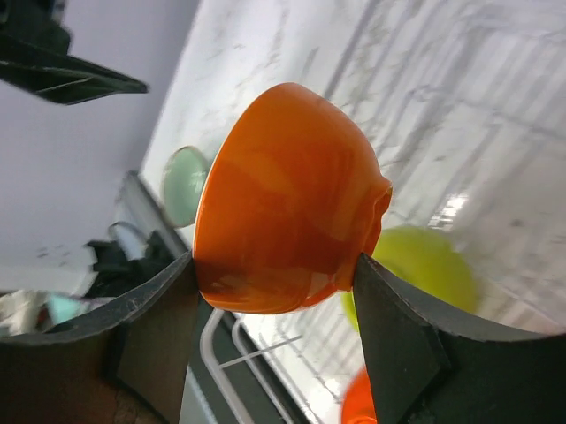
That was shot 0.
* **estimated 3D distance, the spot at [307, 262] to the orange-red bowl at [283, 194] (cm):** 3
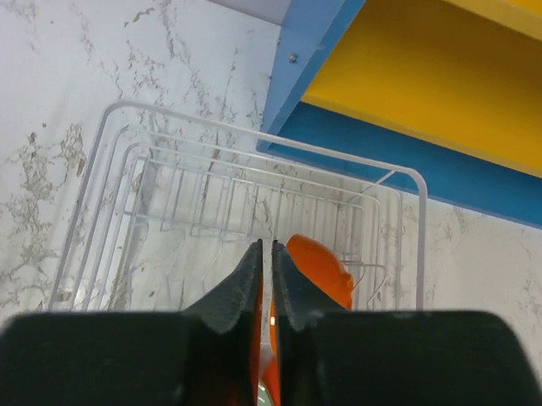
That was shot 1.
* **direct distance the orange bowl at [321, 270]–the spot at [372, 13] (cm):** 26
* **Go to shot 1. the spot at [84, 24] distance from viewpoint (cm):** 41
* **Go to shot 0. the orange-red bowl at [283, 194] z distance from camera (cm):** 13
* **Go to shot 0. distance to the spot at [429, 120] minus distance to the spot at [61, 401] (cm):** 27
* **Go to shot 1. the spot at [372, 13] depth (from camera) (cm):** 33
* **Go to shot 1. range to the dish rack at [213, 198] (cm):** 40
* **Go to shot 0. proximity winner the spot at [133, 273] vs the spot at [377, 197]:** spot at [377, 197]
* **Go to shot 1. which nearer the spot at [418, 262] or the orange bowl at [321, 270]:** orange bowl at [321, 270]
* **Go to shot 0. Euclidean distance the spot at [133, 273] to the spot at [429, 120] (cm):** 47
